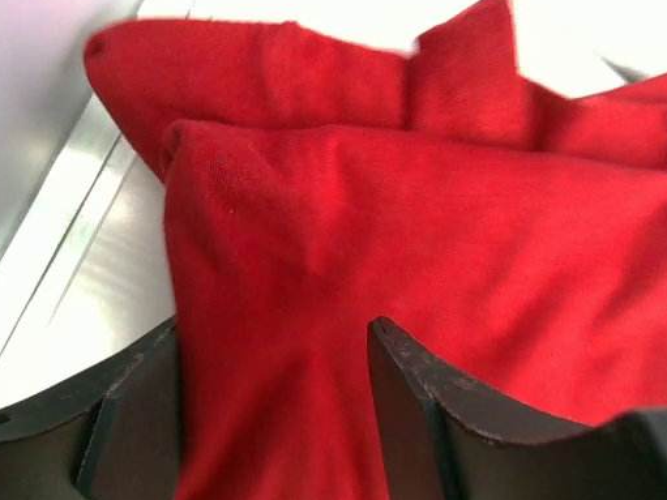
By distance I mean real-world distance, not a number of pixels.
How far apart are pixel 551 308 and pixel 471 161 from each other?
0.200 ft

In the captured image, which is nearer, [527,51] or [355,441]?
[355,441]

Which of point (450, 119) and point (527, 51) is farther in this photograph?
point (527, 51)

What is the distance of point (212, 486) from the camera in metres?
0.14

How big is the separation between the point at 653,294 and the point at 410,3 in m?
0.14

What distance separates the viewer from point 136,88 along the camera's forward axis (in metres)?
0.16

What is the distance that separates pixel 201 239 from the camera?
14.6cm

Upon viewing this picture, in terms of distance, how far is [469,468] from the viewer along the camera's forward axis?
6.1 centimetres

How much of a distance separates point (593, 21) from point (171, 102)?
0.18 meters

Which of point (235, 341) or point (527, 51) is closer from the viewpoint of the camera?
point (235, 341)

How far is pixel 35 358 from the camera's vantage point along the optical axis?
0.560 feet

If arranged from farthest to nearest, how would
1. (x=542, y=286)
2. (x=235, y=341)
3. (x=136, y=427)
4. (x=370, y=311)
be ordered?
(x=542, y=286) > (x=370, y=311) > (x=235, y=341) > (x=136, y=427)

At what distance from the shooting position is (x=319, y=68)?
0.567 ft

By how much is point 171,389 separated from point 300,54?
0.11 m

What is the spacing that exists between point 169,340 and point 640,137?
201 millimetres

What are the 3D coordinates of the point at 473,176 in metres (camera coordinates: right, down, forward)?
(0.047, -0.025, 0.176)

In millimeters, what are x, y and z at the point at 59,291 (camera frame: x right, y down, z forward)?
(-96, 15, 172)

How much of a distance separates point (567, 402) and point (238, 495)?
0.12 meters

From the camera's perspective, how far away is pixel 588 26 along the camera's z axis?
0.23 metres

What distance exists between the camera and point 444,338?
0.17 m

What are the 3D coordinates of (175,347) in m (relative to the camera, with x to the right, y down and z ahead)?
(-0.038, 0.023, 0.120)

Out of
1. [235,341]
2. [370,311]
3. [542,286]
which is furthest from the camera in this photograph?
[542,286]

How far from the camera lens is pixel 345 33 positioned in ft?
0.62
